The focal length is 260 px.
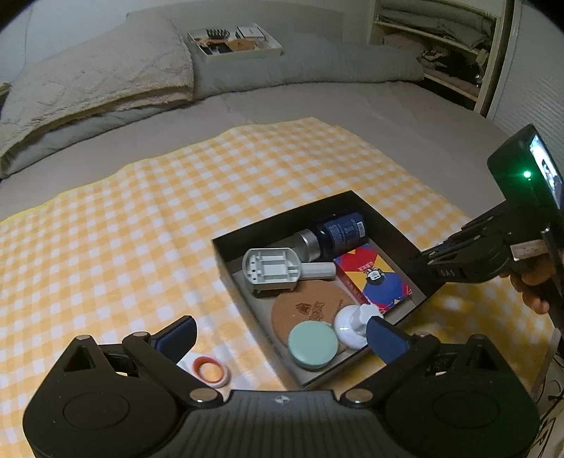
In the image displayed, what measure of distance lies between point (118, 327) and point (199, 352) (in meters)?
0.106

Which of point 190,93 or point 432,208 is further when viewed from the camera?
point 190,93

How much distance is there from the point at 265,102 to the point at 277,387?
79.0 centimetres

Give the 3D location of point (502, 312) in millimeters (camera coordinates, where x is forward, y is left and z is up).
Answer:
(274, -322, -88)

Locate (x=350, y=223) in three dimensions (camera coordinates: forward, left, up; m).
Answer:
(0.295, -0.080, 0.032)

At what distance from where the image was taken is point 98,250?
1.073 ft

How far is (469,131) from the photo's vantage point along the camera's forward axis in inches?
29.48

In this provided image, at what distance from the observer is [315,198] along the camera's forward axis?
1.324 feet

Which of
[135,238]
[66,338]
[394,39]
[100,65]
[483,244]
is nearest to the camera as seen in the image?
[483,244]

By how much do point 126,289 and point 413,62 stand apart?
5.422ft

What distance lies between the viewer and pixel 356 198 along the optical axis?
31.9cm

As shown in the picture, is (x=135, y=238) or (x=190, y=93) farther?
(x=190, y=93)

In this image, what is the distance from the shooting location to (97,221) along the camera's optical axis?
368 mm

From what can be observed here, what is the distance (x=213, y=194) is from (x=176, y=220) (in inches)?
3.07

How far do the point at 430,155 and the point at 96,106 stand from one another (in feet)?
3.097

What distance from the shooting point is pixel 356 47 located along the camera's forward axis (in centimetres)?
96.9

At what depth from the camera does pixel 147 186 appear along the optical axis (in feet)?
1.396

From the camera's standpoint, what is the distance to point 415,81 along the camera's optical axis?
1.137 m

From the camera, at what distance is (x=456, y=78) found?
3.197ft

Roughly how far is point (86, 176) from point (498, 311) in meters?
0.826

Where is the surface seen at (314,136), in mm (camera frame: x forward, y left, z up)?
(568, -79, 268)

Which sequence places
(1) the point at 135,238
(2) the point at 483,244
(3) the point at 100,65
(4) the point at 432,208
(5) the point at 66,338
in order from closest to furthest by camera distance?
(2) the point at 483,244 < (5) the point at 66,338 < (1) the point at 135,238 < (4) the point at 432,208 < (3) the point at 100,65

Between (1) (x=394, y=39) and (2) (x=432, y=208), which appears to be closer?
(2) (x=432, y=208)
